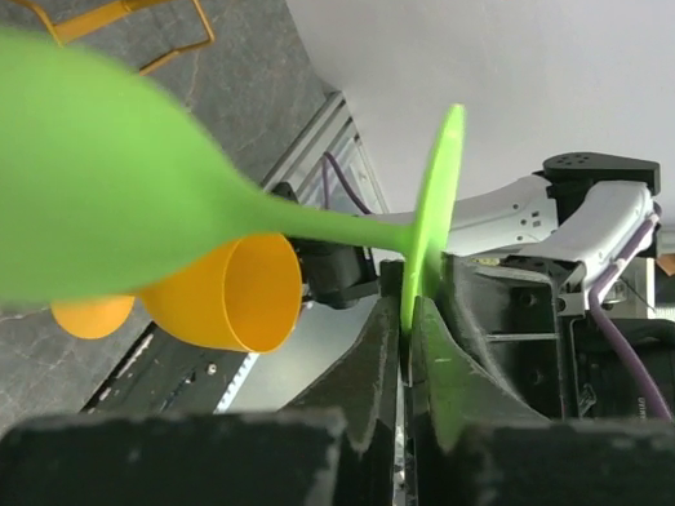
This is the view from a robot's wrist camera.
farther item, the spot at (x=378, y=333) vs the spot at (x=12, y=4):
The spot at (x=12, y=4).
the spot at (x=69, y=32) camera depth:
0.404 m.
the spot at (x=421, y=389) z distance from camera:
0.085 m.
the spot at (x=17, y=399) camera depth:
0.418 m.
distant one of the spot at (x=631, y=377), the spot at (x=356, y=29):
The spot at (x=356, y=29).
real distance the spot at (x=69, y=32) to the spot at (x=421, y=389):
0.412 m.
